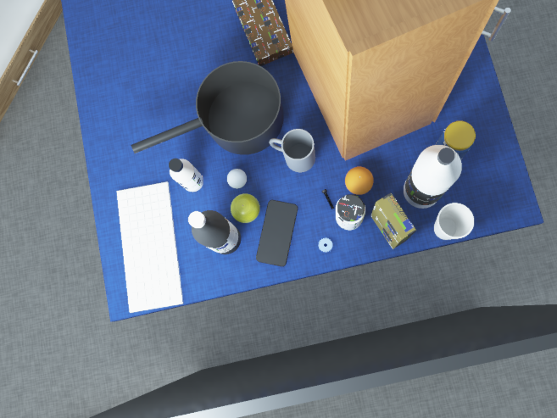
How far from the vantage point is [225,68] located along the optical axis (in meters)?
1.361

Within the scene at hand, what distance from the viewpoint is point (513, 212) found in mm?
1333

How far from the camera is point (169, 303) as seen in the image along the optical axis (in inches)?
53.51

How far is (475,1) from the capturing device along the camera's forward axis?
2.690 feet

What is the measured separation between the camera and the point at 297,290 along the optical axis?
7.216ft

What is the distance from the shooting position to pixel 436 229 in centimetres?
129.4

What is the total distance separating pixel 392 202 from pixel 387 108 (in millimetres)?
193

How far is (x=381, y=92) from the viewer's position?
1.027 metres

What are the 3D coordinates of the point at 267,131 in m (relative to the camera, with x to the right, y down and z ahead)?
(-0.026, -0.178, 1.318)

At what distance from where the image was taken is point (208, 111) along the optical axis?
1.443m

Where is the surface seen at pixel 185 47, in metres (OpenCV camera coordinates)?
(-0.244, -0.423, 1.489)

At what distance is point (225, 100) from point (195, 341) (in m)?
1.103

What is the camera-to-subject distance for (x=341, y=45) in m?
0.849

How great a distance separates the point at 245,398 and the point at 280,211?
57.4 cm

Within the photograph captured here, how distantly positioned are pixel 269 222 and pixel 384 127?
1.163 feet

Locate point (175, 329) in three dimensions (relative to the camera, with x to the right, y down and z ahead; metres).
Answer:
(-0.397, 0.465, 2.218)
